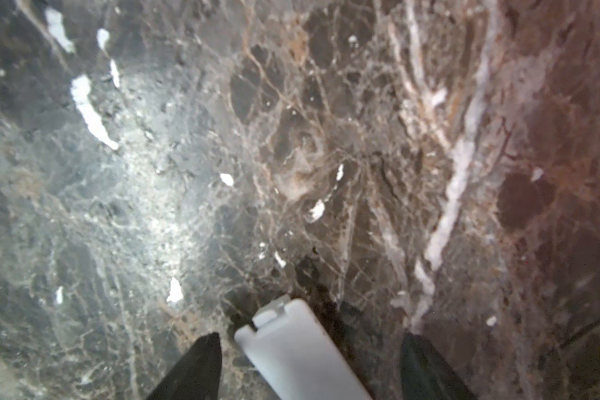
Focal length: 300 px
> Q: how far are the fingertips from the battery cover at column 314, row 378? A rough figure will do.
1cm.
